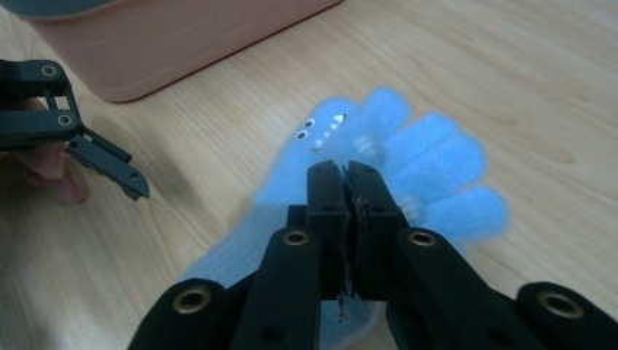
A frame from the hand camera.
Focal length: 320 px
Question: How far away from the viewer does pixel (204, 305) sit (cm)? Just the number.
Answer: 5.5

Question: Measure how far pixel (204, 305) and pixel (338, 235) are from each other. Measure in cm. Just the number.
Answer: 3.5

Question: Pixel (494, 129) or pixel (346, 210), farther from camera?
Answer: pixel (494, 129)

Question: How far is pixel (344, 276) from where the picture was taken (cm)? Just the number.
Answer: 8.1

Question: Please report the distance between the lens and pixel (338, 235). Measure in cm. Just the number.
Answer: 7.7

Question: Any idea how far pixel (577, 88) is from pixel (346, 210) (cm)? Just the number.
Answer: 27.0

